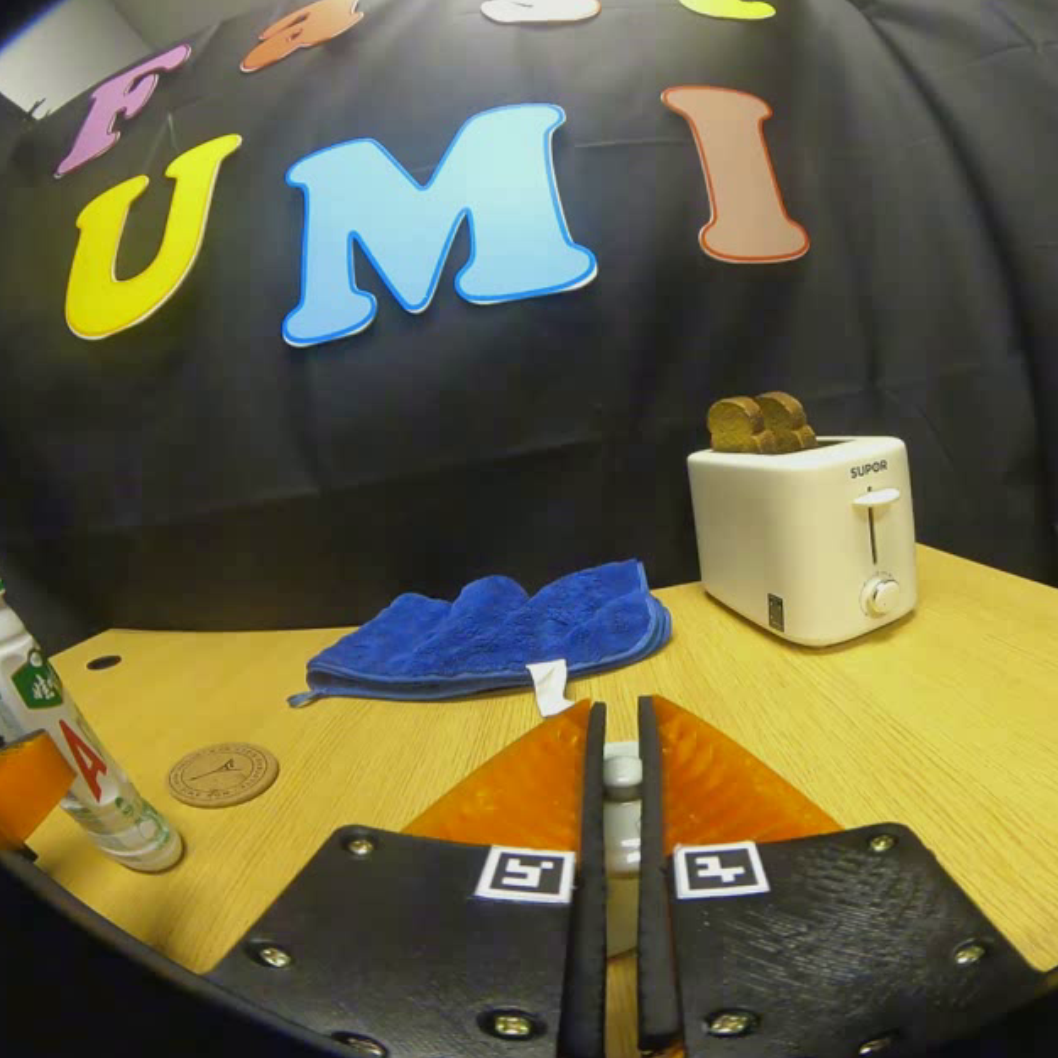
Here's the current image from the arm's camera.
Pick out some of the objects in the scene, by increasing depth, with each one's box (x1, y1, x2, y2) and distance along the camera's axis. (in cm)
- round wooden coaster: [167, 742, 279, 808]; 23.3 cm
- white toaster: [688, 436, 918, 646]; 36.3 cm
- blue towel: [289, 559, 671, 706]; 44.2 cm
- blue letter M: [282, 103, 597, 346]; 57.4 cm

